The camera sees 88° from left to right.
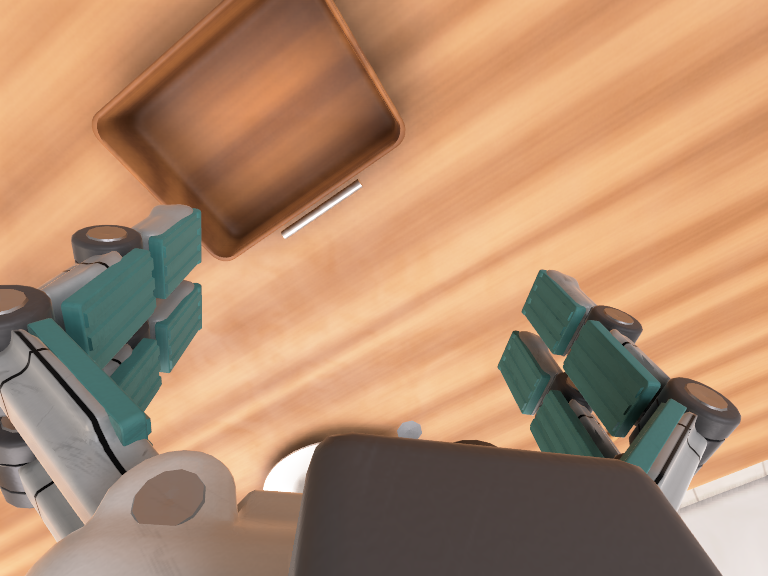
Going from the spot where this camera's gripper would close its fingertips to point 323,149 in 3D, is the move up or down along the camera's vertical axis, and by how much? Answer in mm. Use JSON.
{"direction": "up", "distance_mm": 92}

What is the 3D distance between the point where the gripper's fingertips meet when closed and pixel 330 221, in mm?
145

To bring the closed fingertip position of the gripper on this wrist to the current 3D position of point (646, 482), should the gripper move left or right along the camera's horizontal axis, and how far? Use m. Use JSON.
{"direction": "right", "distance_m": 0.029}

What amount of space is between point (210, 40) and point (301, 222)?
0.351 ft

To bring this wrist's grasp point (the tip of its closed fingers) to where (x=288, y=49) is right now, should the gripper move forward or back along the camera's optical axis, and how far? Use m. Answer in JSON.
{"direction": "forward", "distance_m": 0.075}

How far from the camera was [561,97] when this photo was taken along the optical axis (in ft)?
0.824

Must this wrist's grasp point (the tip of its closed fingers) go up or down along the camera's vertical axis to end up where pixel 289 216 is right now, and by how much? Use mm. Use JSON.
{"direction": "up", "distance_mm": 46}

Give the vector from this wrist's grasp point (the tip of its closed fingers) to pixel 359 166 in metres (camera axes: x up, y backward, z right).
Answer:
(0.072, -0.074, -0.008)

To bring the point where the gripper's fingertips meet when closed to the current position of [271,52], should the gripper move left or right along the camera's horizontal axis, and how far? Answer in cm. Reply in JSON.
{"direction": "left", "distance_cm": 5.8}

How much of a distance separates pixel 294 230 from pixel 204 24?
0.369 feet

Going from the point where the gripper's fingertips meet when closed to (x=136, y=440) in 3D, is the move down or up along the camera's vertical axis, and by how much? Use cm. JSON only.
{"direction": "down", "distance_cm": 1.9}

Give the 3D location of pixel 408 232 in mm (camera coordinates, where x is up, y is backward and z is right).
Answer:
(41, -290, 18)

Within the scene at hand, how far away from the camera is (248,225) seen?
0.897 ft

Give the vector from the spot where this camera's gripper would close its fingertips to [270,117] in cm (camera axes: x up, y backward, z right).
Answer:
(10.8, -9.2, -6.4)

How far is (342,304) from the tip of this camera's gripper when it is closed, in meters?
0.169

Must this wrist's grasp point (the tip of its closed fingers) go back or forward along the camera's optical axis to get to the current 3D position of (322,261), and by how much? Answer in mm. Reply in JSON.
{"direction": "forward", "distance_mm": 147}

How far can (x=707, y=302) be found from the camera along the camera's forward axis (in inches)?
13.32

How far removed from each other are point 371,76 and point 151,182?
0.137m

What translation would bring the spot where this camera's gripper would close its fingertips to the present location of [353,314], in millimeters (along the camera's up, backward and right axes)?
(-18, -172, -19)

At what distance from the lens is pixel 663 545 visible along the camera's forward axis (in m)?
0.029
